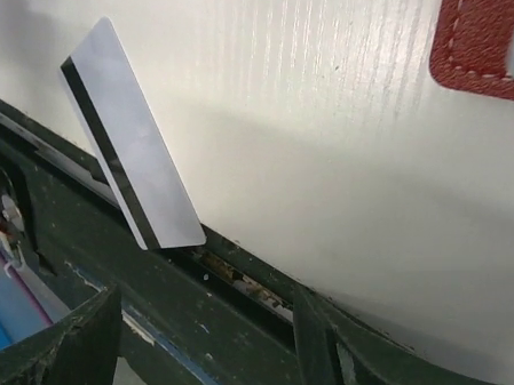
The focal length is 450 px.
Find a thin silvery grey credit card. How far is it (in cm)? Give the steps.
Position in the image: (103, 90)
Edge pixels: (82, 42), (173, 247)
Apparent size = sqrt((173 - 82)^2 + (247 - 42)^2) = 224 px
Physical size: about 8.5 cm
Depth = focal length * physical size / apparent size = 450 * 8.5 / 224 = 17.1 cm
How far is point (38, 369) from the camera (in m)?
0.084
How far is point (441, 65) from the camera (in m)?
0.080
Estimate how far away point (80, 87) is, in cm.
18.2
